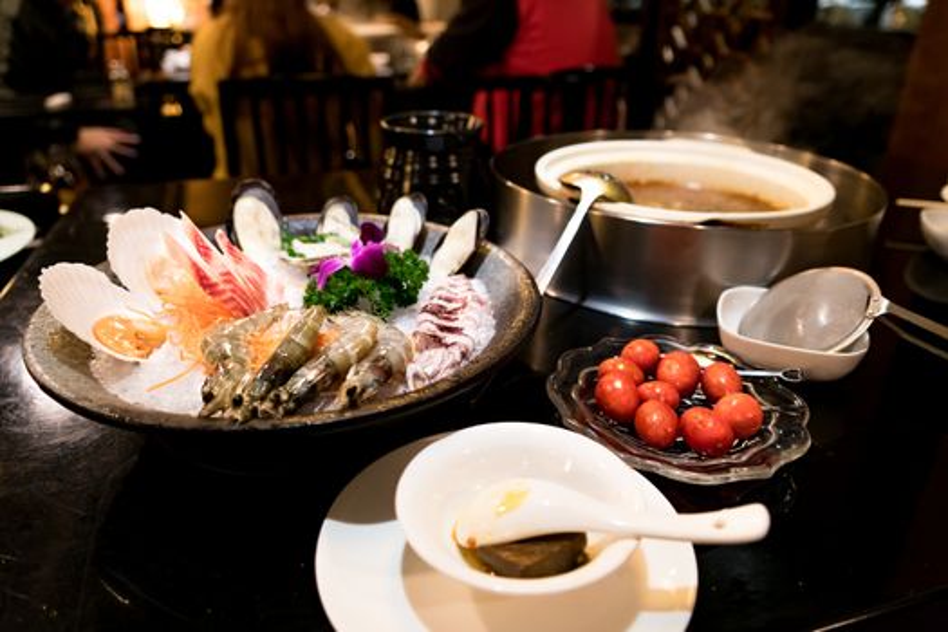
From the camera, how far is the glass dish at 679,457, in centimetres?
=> It's about 51.7 centimetres away.
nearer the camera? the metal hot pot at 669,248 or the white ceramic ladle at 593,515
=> Closer: the white ceramic ladle
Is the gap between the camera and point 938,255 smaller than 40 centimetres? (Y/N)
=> N
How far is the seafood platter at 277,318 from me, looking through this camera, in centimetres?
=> Somewhere near 57.1 centimetres.
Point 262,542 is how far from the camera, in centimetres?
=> It's about 48.5 centimetres away.
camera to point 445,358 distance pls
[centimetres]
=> I'd say 54.8 centimetres.
